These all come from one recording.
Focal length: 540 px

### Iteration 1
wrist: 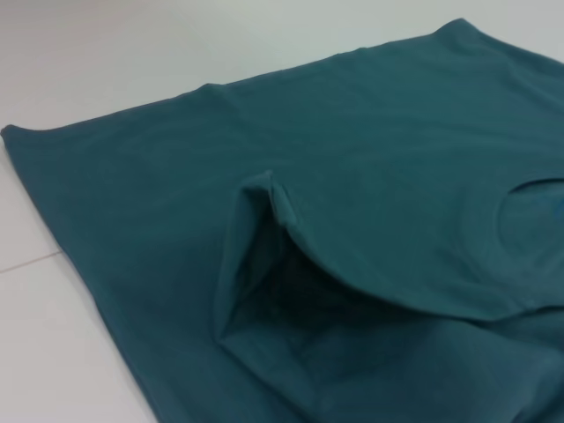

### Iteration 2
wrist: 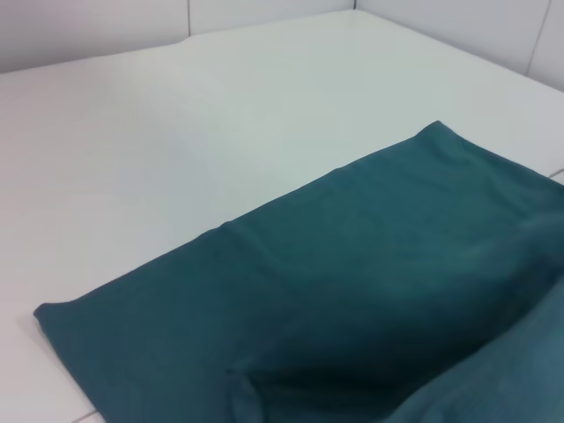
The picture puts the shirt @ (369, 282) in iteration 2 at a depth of 46.1 cm.
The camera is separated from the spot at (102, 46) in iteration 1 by 59.9 cm.
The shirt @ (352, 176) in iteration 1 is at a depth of 39.7 cm.
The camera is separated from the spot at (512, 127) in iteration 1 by 46.0 cm.
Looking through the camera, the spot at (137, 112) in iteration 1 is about 47.4 cm away.
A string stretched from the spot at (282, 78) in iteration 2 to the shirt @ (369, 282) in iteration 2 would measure 44.4 cm.
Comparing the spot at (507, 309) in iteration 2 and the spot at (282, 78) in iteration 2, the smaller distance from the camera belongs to the spot at (507, 309) in iteration 2.
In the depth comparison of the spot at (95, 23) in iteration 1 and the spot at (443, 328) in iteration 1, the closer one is the spot at (443, 328) in iteration 1.
